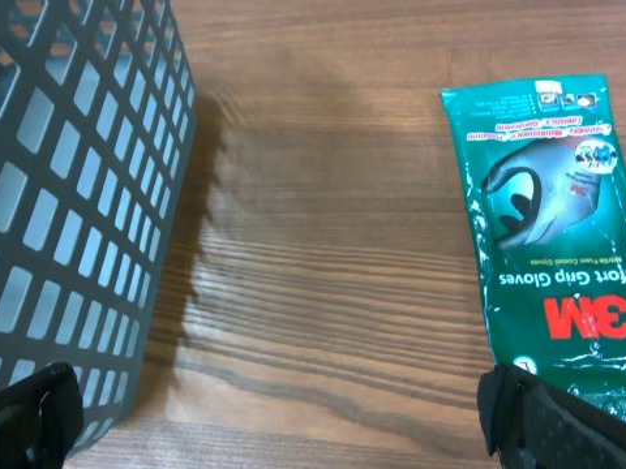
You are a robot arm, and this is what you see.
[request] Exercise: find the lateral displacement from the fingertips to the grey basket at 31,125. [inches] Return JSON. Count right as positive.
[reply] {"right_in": -4.2}
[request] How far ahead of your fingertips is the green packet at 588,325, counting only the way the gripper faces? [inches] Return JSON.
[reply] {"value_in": 6.8}
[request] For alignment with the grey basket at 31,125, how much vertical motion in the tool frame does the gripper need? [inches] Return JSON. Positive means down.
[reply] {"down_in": -1.4}
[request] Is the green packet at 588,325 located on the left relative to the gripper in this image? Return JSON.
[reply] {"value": false}
